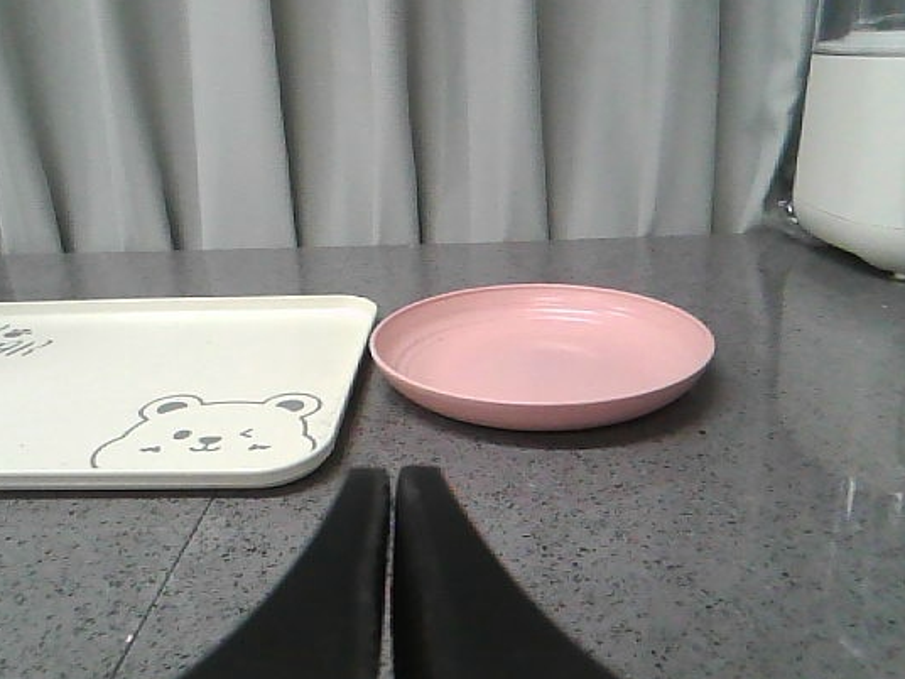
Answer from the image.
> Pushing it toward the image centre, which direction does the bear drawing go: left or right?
Right.
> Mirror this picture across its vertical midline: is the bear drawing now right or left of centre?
Right.
